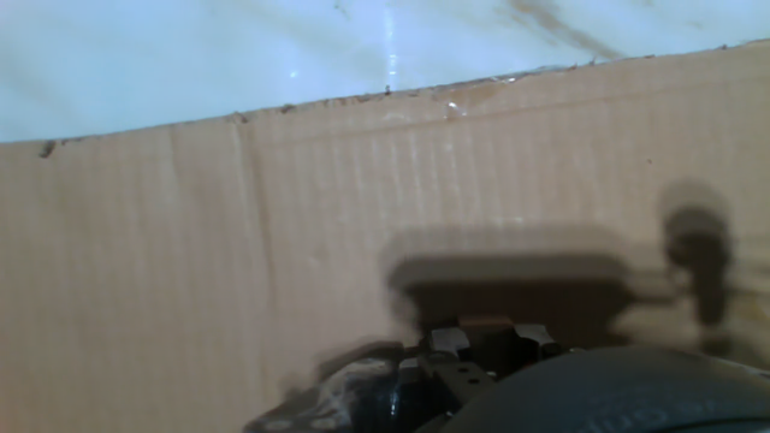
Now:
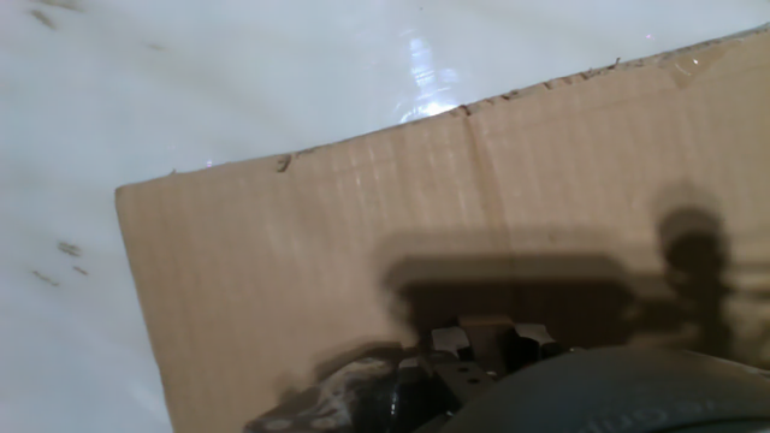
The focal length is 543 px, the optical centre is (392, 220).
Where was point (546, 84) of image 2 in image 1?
[323, 103]
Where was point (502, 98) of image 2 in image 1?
[277, 110]
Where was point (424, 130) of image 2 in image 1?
[197, 132]
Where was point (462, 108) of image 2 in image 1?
[238, 115]
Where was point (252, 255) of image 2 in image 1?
[9, 239]
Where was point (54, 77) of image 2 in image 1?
out of view
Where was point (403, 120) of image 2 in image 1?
[176, 121]
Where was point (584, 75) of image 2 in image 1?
[359, 98]
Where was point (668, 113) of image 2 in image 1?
[437, 144]
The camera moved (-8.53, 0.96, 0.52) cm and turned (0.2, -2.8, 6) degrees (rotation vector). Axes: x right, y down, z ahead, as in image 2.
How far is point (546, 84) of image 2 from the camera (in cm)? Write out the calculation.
Same point in image 1: (323, 103)
Lens distortion: small
With the camera's turn undone = (323, 103) rotated by (-0.2, 2.8, -6) degrees = (338, 112)
Shift in x = 338 − 546 = -208 px
Pixels from centre = 338 − 392 = -54 px
Depth = (focal length × move right − pixels from centre × move ahead) / shift = (543 × (-8.53) − (-54) × 0.52) / (-208) = (-4631.79 − (-28.08)) / (-208) = -4603.71 / (-208) = 22.1 cm
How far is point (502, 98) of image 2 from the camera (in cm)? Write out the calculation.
Same point in image 1: (277, 110)
Lens distortion: small
With the camera's turn undone = (277, 110) rotated by (-0.2, 2.8, -6) degrees = (294, 124)
Shift in x = 294 − 502 = -208 px
Pixels from centre = 294 − 392 = -98 px
Depth = (focal length × move right − pixels from centre × move ahead) / shift = (543 × (-8.53) − (-98) × 0.52) / (-208) = (-4631.79 − (-50.96)) / (-208) = -4580.83 / (-208) = 22.0 cm
